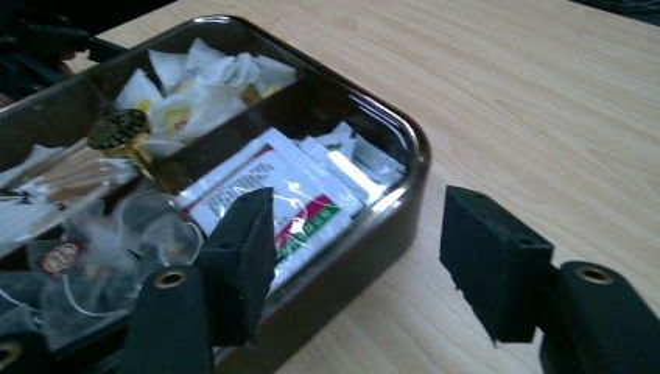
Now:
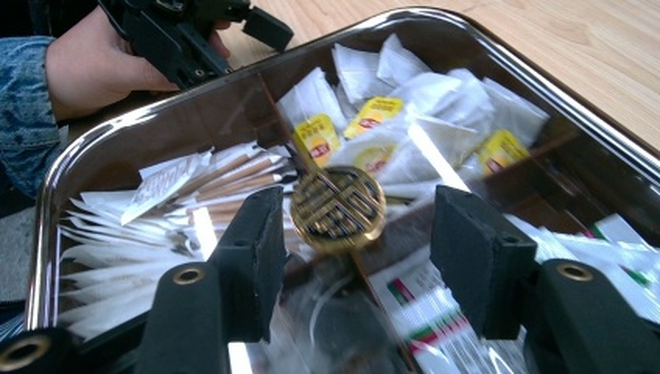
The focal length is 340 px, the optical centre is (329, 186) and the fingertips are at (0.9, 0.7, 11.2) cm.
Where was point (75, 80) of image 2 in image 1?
out of view
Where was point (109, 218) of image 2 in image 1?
out of view
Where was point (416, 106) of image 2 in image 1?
[203, 79]
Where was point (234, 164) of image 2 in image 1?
[76, 148]
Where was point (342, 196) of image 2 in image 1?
[123, 125]
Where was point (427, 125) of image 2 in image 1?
[210, 88]
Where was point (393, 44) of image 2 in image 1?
[199, 45]
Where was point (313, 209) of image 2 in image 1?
[103, 135]
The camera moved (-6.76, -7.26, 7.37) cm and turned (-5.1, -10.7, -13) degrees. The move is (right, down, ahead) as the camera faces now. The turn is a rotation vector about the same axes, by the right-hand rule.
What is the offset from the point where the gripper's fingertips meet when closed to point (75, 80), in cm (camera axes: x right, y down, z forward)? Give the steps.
Same point in image 1: out of view, so can't triangulate
Depth ≈ 24.0 cm
Right of the camera ≈ -18.2 cm
Down from the camera ≈ -7.6 cm
Offset = (right, down, depth) - fingertips = (-18.2, -7.6, 24.0) - (0.9, 0.7, 11.2) = (-19.1, -8.3, 12.8) cm
Between the fingers? no
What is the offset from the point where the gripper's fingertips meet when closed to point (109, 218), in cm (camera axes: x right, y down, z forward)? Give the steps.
Same point in image 1: out of view, so can't triangulate
Depth ≈ 17.3 cm
Right of the camera = (x - centre x) * depth / focal length = (109 - 329) * 17.3 / 340 = -11.2 cm
Down from the camera = (y - centre y) * depth / focal length = (218 - 186) * 17.3 / 340 = 1.6 cm
Offset = (right, down, depth) - fingertips = (-11.2, 1.6, 17.3) - (0.9, 0.7, 11.2) = (-12.1, 0.9, 6.1) cm
Between the fingers? no
